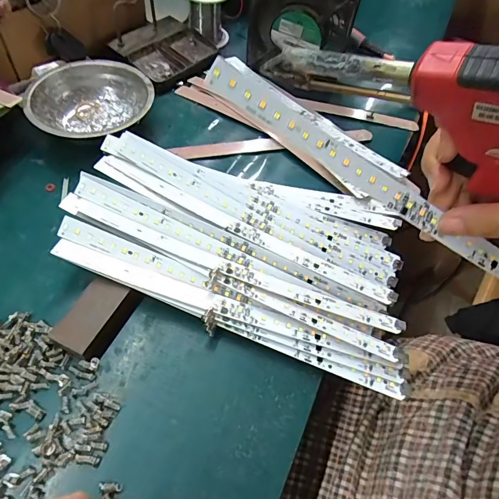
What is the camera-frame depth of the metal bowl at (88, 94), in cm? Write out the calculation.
Opposite edges: (23, 108), (154, 89)
Actual size parallel to the image plane ≈ 14.5 cm
Size in pixels = √((154 - 23)² + (108 - 89)²) = 132 px
Focal length ≈ 390 px
Distance from the camera = focal length × actual size / size in pixels = 390 × 14.5 / 132 = 42.8 cm
